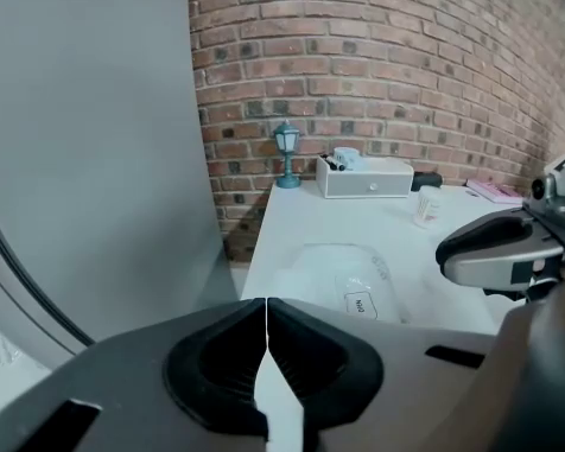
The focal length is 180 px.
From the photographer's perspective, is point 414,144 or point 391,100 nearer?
point 391,100

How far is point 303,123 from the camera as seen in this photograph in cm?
48.1

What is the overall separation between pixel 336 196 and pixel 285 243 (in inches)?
8.67

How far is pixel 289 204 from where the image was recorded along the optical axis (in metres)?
0.431

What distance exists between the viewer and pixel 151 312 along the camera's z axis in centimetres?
25.3

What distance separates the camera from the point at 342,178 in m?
0.422

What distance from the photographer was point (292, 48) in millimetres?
358

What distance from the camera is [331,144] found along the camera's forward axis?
1.682ft

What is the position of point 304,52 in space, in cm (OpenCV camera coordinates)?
(7.3, -47.1, 36.5)

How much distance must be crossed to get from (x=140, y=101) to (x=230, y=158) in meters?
0.348

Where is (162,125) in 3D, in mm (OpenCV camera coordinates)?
(-229, -193, 266)

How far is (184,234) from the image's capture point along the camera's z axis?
0.379 meters

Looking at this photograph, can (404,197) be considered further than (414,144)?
No

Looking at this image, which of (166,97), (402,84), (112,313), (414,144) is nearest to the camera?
(112,313)

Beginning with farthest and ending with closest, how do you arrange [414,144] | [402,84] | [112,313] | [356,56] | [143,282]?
1. [414,144]
2. [402,84]
3. [356,56]
4. [143,282]
5. [112,313]

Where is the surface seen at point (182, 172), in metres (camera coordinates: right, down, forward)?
(-0.227, -0.120, 0.356)

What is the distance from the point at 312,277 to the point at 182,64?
0.519 m

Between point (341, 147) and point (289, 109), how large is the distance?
19.1 centimetres

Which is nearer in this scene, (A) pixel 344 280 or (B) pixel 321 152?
(A) pixel 344 280

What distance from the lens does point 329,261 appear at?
21.8 cm

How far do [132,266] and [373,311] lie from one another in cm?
32.3

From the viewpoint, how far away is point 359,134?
19.40 inches

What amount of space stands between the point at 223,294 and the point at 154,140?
0.576 meters
